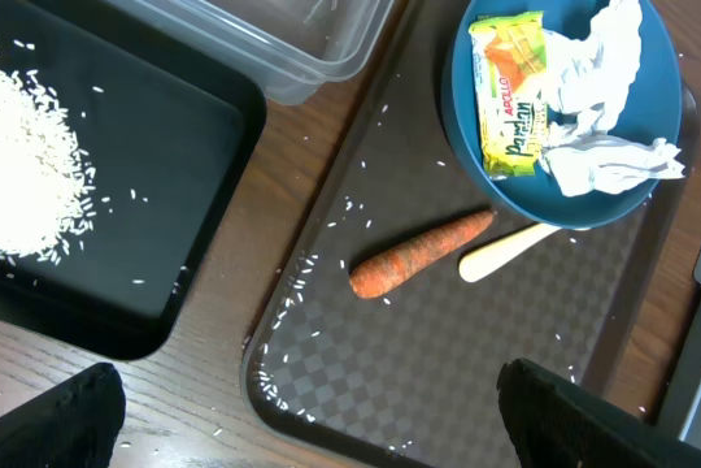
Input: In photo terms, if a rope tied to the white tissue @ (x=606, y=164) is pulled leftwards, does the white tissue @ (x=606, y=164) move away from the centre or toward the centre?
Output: toward the centre
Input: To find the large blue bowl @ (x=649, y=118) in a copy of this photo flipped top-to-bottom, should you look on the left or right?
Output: right
